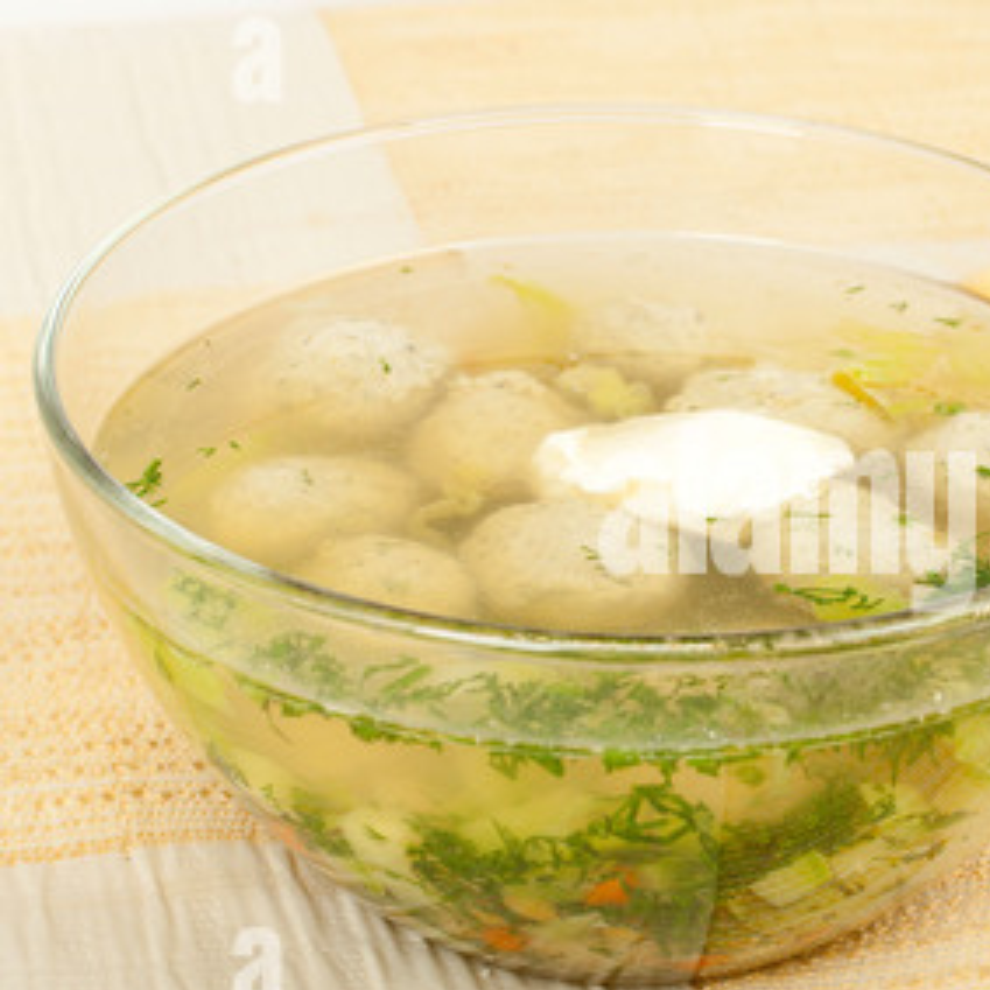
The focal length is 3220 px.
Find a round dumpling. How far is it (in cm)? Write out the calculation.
Pixel: (568, 568)
Edge pixels: (460, 550), (680, 589)
Apparent size = √((680 - 460)² + (589 - 550)²) = 223 px
Real size ≈ 3.0 cm
Distance = focal length × real size / apparent size = 3220 × 3.0 / 223 = 43.3 cm
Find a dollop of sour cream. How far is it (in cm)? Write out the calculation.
Pixel: (694, 463)
Edge pixels: (536, 463), (851, 463)
Apparent size = 851 - 536 = 315 px
Real size ≈ 4.6 cm
Distance = focal length × real size / apparent size = 3220 × 4.6 / 315 = 47.0 cm
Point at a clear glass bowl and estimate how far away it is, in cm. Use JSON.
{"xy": [624, 725], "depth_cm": 38.7}
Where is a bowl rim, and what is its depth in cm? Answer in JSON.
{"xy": [652, 648], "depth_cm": 37.6}
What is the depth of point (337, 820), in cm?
40.8
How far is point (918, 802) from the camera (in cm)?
40.9
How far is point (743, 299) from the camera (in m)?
0.518
